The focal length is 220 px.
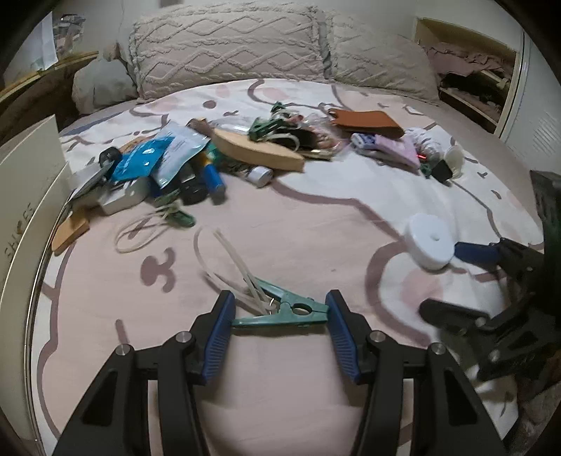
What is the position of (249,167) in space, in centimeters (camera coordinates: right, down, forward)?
(-2.7, -6.8, 19.2)

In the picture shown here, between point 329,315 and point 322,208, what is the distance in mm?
92

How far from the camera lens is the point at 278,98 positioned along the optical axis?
342 mm

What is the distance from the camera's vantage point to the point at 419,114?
1.213 feet

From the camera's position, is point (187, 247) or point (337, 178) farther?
point (337, 178)

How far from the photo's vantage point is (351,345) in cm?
7.3

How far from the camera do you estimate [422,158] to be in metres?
0.238

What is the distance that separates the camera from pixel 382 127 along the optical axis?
22.7cm

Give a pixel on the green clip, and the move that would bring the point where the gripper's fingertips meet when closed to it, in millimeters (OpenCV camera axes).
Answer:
(284, 309), offset (4, 2, -18)

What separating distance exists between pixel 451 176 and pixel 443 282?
189mm

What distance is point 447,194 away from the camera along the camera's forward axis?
0.686 feet

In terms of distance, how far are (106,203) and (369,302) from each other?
0.244m

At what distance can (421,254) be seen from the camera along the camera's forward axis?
0.135 m

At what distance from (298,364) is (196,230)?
11.7 centimetres

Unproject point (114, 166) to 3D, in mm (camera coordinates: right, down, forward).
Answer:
(-179, -81, 174)

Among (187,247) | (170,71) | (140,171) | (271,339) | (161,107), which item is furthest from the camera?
(170,71)

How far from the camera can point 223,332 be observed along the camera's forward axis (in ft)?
0.301

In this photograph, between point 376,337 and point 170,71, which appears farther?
point 170,71
